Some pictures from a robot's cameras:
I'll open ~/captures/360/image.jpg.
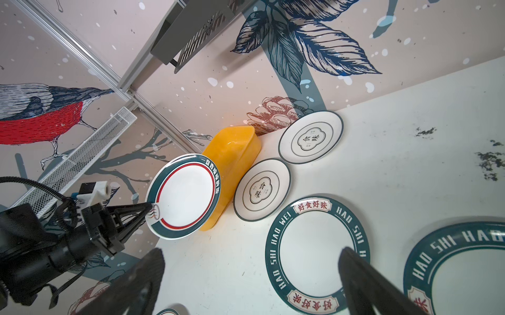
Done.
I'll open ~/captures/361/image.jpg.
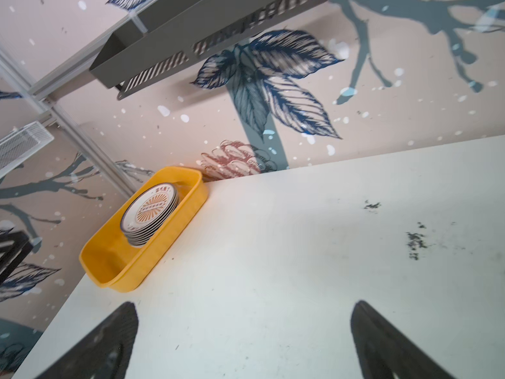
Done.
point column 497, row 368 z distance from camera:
9.4 in
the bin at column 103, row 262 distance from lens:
23.4 in
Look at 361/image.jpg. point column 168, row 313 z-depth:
17.2 in
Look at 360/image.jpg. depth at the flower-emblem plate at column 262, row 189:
18.9 in
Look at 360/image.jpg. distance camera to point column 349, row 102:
19.3 in
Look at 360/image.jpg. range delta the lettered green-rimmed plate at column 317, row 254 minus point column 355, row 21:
-2.6 in
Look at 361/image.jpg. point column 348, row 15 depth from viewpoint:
14.7 in
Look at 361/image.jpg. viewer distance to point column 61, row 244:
25.4 in
